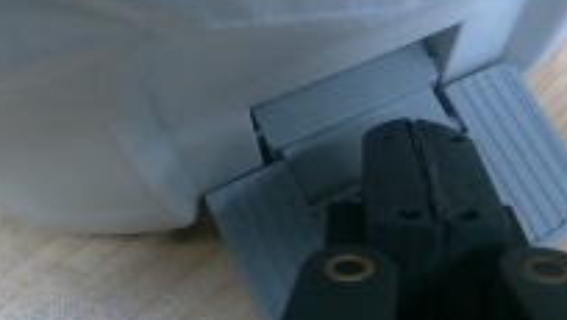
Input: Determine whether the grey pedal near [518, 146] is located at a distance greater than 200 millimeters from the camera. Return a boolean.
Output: False
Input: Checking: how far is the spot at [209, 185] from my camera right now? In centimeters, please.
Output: 9.5 centimeters.
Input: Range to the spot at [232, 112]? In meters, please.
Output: 0.094 meters.
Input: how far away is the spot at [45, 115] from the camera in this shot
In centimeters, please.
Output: 7.3 centimeters.
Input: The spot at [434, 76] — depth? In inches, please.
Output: 3.9 inches.
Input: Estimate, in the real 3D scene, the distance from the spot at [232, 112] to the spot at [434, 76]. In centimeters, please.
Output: 3.4 centimeters.
